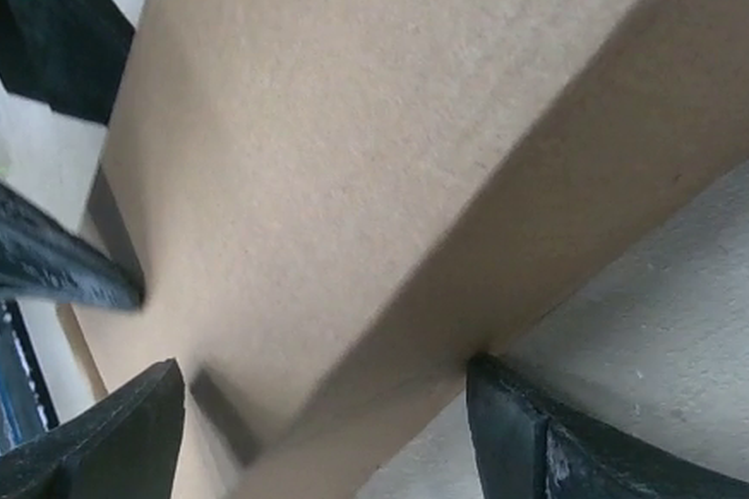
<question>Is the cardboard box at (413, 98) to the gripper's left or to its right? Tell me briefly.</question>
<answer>The cardboard box at (413, 98) lies to the gripper's right.</answer>
